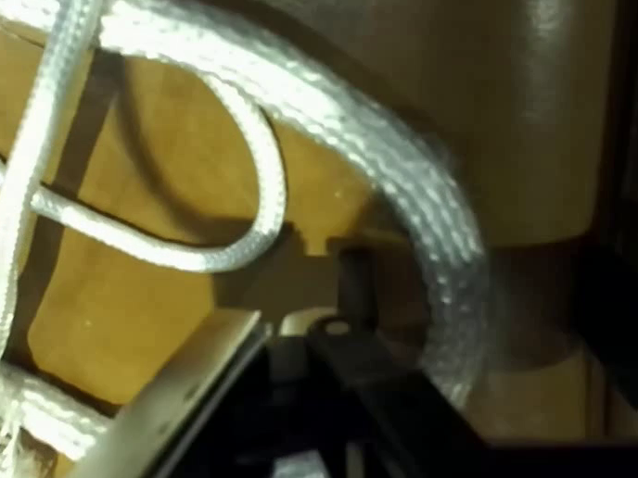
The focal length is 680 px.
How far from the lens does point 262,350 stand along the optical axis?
11.8cm

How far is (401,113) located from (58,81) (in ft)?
0.238

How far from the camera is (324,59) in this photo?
0.146 metres

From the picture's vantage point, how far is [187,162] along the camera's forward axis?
159 mm

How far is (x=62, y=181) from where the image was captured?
16.4 cm

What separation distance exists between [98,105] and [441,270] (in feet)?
0.281

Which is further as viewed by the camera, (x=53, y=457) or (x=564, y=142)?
(x=53, y=457)

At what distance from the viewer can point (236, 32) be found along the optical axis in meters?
0.139

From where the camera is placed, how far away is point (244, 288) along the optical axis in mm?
170

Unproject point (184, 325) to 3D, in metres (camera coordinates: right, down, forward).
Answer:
(-0.034, 0.022, 0.175)

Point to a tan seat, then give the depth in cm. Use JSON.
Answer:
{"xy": [94, 312], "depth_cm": 17.6}

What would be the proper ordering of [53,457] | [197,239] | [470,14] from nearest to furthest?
[470,14] → [197,239] → [53,457]

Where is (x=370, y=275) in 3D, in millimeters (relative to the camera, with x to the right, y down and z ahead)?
(12, 8, 152)

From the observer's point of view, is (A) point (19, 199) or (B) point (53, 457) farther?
(B) point (53, 457)

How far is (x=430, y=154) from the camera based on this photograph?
145 mm

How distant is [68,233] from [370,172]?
0.251ft

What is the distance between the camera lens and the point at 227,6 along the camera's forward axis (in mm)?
145

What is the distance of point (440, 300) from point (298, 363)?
4.7cm
